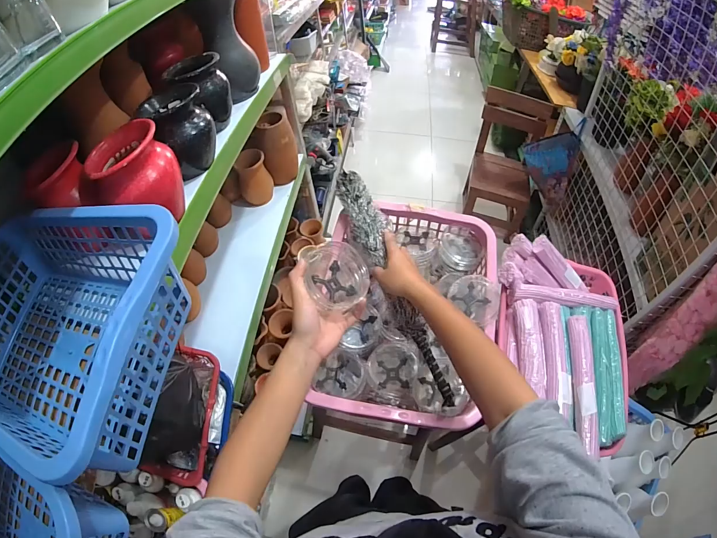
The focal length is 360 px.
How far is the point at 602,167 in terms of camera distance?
3.456 ft

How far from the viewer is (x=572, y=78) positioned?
4.295 feet

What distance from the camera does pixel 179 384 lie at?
520 millimetres

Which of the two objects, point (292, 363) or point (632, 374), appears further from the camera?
point (632, 374)

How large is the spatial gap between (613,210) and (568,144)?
0.37 m

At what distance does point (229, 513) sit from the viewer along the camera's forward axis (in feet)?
0.88

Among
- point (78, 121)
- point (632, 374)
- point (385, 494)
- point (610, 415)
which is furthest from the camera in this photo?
point (385, 494)

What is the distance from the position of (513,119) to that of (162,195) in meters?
1.51

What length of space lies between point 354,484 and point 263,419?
3.275 ft

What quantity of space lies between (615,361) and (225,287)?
0.98 m

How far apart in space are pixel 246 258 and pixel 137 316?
2.356 ft

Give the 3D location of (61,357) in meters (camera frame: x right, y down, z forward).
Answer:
(-0.418, 0.132, 0.362)

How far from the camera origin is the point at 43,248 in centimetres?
40.4

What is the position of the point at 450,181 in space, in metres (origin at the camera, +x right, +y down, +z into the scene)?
(0.552, -0.517, 2.027)

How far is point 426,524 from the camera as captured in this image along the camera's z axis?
244 mm

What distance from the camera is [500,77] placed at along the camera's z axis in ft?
7.21

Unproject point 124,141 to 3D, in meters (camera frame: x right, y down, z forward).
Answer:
(-0.358, -0.197, 0.436)

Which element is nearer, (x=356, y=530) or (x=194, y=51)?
(x=356, y=530)

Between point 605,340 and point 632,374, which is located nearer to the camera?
point 605,340

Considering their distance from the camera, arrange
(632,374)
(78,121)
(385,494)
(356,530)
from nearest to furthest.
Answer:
(356,530) < (78,121) < (632,374) < (385,494)

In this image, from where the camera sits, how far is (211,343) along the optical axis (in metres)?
0.82

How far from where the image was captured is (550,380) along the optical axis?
1.859 feet

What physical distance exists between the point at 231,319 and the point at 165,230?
588mm
